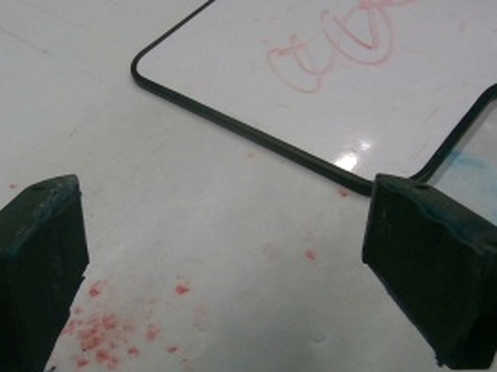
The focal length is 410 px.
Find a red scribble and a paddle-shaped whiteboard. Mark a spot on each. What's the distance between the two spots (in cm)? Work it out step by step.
Red scribble: at (357, 33), depth ~ 19.7 cm
Paddle-shaped whiteboard: at (348, 78), depth ~ 18.0 cm
Difference in the image plane ~ 3.0 cm
Depth difference = 19.7 - 18.0 = 1.7 cm
Distance = sqrt(difference in the image plane**2 + depth difference**2) = sqrt(3.0**2 + 1.7**2) = 3.4 cm
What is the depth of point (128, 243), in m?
0.157
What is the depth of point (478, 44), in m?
0.177
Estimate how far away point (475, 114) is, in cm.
15.6
